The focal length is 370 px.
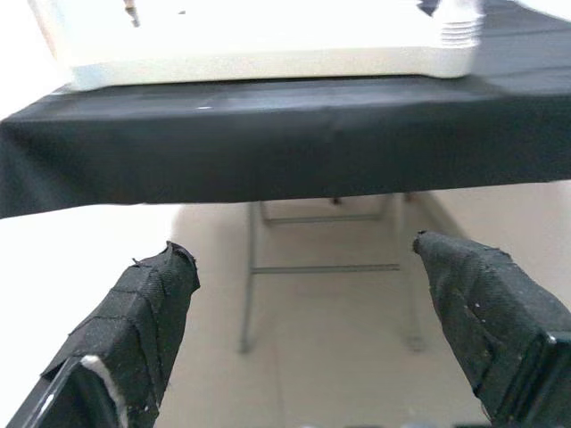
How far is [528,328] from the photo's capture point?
6.1 centimetres

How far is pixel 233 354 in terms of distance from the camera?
0.885 metres

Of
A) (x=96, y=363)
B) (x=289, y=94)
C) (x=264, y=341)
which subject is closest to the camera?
(x=96, y=363)

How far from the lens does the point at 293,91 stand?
1.317 ft

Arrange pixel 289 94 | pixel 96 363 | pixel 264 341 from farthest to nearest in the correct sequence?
pixel 264 341 → pixel 289 94 → pixel 96 363

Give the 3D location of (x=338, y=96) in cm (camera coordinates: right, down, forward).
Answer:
(5.5, -12.4, 38.1)

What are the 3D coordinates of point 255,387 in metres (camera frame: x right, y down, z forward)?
(-0.072, 0.404, 0.838)

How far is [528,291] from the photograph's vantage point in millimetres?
68

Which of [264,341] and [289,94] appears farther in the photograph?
[264,341]

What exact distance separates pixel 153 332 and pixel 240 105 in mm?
339

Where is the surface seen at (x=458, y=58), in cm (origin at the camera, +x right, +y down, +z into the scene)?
(19.1, -17.3, 39.7)

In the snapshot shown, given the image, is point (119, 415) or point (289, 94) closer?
point (119, 415)

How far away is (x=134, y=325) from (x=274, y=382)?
86.4 cm

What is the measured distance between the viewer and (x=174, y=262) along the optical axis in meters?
0.088

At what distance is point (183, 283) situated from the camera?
0.303ft

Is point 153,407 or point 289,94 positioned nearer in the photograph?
point 153,407

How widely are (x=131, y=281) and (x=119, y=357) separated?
0.059 feet

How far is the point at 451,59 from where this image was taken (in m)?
0.400

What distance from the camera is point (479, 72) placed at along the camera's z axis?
0.412m

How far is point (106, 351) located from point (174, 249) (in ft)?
0.121

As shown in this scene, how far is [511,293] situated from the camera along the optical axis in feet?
0.223

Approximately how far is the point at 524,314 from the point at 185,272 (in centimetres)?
7.5
